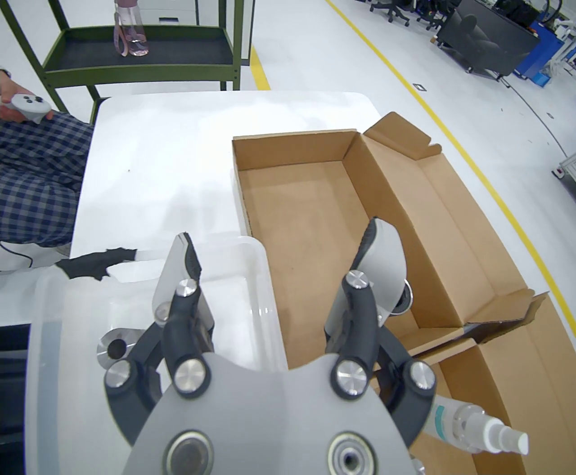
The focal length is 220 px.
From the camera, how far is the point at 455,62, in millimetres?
2606mm
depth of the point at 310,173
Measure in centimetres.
38.4cm
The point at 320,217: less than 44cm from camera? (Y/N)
Y
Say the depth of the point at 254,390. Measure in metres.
0.055m
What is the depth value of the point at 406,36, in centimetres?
265.0cm
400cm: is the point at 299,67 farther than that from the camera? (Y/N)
N
